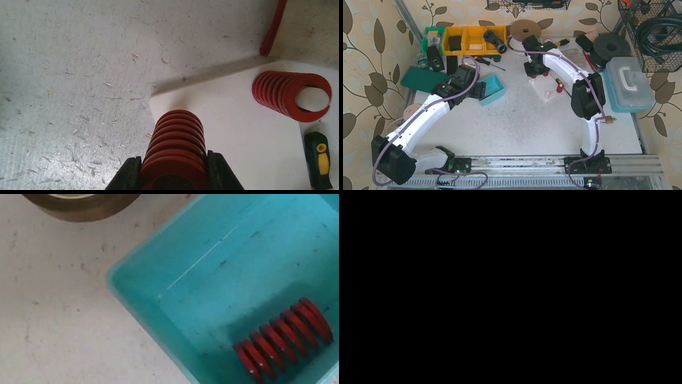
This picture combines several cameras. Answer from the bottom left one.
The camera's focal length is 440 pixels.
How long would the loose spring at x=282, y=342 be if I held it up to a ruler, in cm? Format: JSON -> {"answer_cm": 5.1}
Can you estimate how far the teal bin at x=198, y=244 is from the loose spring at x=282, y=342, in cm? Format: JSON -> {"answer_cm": 7.6}
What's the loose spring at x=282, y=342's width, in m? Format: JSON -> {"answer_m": 0.028}
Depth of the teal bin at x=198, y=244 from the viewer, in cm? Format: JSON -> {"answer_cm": 26.3}
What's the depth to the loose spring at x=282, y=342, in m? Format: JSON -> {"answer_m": 0.239}
